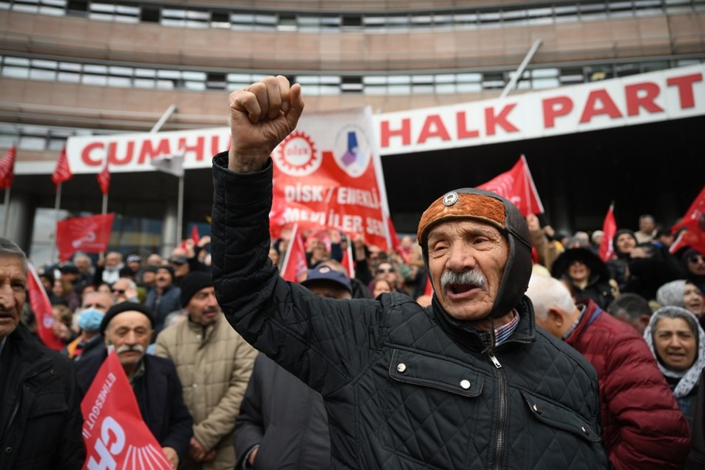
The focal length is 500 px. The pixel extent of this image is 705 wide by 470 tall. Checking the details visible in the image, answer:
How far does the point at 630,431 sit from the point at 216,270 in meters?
1.86

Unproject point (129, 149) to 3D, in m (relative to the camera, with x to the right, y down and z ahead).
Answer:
(-6.87, -2.64, 15.45)

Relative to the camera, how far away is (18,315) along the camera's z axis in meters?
2.09

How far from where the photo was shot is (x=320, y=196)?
5250 mm

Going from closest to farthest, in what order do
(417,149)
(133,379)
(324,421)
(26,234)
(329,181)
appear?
1. (324,421)
2. (133,379)
3. (329,181)
4. (417,149)
5. (26,234)

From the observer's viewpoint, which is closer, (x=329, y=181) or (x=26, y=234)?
(x=329, y=181)

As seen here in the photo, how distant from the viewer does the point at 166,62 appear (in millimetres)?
20578

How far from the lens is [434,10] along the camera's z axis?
21.0 meters

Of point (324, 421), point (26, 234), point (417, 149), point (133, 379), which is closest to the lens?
point (324, 421)

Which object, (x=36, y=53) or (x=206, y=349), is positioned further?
(x=36, y=53)

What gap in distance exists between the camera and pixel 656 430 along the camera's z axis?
207cm

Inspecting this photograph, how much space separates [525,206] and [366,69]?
14560 millimetres

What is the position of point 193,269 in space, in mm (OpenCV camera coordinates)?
(-2139, 460, 6734)

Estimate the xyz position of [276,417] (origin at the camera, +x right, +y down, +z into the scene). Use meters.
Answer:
(-0.37, 0.89, 2.44)

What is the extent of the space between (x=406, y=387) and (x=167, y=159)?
13078mm

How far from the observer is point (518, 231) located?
5.15ft

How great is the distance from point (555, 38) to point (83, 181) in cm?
1812

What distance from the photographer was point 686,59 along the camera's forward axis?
1838cm

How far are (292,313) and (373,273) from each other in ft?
19.2

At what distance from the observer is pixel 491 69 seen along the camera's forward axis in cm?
1962

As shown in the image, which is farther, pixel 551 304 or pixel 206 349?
pixel 206 349

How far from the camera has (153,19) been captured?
21.4 metres

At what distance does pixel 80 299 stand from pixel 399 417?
754 cm
